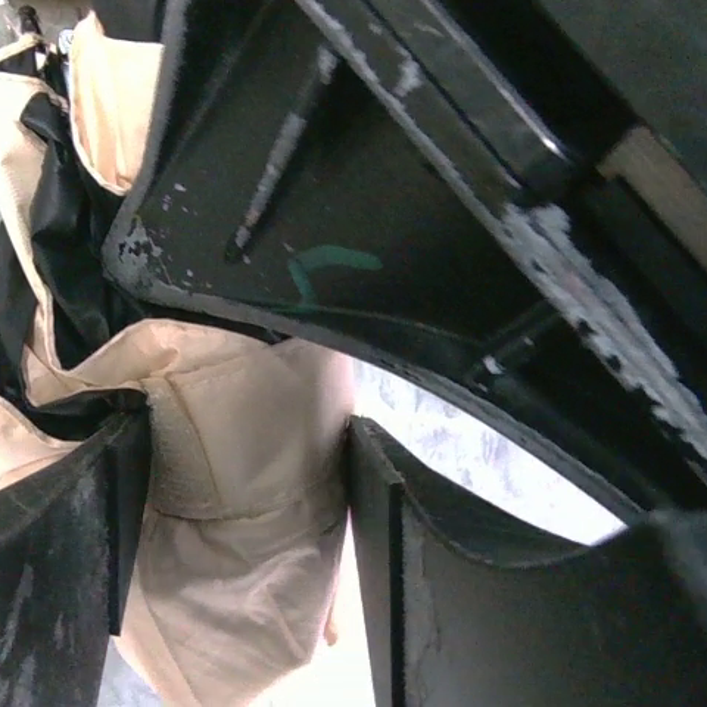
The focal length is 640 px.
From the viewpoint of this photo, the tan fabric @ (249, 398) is 122 mm away.
